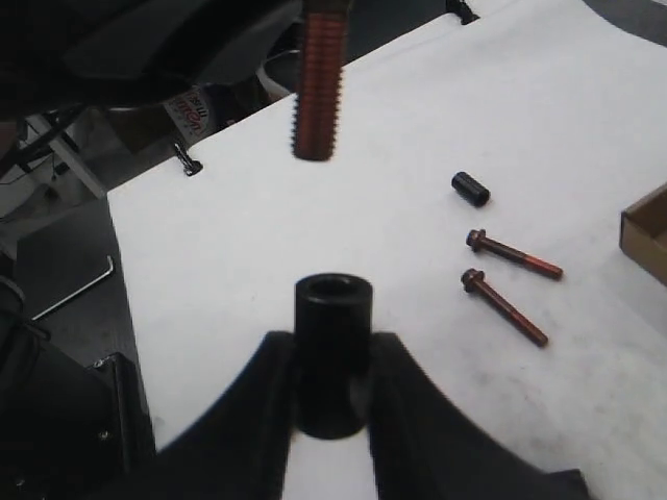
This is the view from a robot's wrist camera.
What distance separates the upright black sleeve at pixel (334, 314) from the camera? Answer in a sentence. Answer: I'd say 10.4 centimeters.
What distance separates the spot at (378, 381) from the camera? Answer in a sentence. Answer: I'd say 10.0 centimeters.
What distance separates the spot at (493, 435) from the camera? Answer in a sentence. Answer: I'd say 32.4 centimeters.
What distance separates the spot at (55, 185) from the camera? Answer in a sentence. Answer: I'd say 233.5 centimeters.
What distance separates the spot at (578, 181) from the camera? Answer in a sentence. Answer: I'd say 43.7 centimeters.
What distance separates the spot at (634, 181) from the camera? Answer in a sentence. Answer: I'd say 42.0 centimeters.
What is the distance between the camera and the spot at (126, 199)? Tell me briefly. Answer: Looks like 63.6 centimeters.
